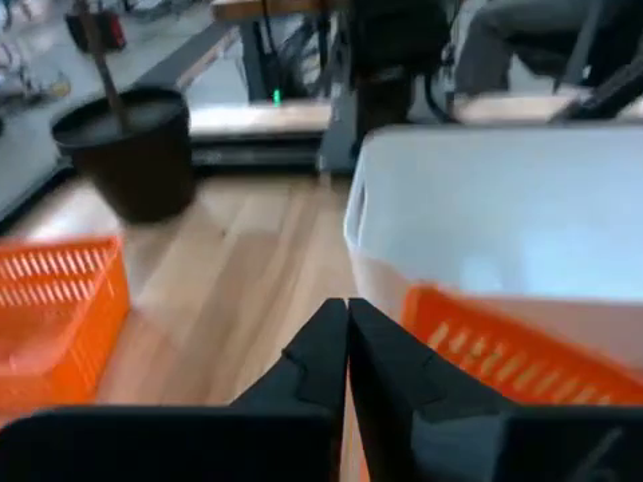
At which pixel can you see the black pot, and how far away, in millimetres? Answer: x=129, y=147, 349 mm
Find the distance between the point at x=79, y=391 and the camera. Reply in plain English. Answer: The point at x=79, y=391 sits about 258 mm away.
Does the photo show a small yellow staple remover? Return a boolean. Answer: False
